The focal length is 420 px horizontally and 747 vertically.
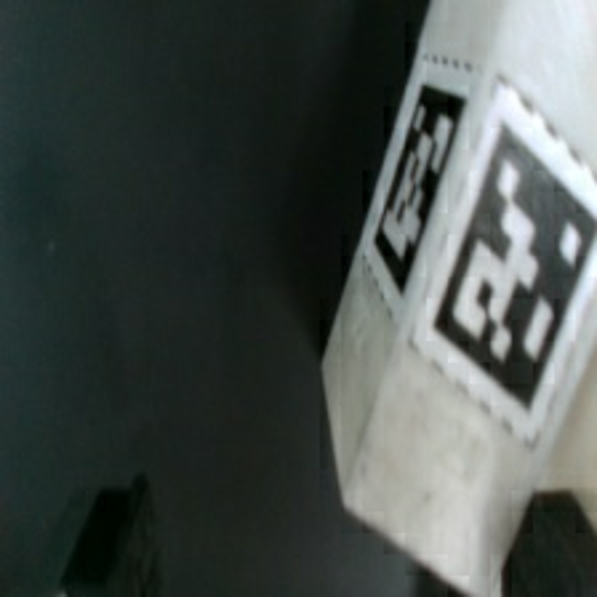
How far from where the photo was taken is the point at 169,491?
0.331 feet

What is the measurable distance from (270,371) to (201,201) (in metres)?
0.027

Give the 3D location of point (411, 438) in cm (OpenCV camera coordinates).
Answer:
(1.8, 1.4, 7.0)

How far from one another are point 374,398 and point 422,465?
0.011 metres

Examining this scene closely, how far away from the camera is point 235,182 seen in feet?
0.292

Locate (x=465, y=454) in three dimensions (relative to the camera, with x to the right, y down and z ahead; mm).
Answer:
(27, 15, 72)

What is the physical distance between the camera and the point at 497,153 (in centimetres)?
6.3

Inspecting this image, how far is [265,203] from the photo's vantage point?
0.297ft

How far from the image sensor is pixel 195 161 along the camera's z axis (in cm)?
8.8

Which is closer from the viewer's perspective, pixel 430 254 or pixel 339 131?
pixel 430 254

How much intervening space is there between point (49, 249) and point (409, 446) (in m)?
0.076

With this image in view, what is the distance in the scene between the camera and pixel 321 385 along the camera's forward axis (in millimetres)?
99

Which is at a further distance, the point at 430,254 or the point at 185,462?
the point at 185,462

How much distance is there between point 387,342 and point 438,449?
0.044 feet

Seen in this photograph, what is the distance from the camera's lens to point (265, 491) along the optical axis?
10.3 cm

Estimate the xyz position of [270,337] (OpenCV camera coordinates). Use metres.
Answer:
(-0.007, 0.006, 0.096)

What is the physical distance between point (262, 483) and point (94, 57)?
0.064 meters

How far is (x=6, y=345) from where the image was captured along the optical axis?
9.1 cm

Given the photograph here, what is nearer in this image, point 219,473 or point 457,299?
point 457,299

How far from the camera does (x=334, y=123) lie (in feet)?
0.291

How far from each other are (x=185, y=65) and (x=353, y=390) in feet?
0.161
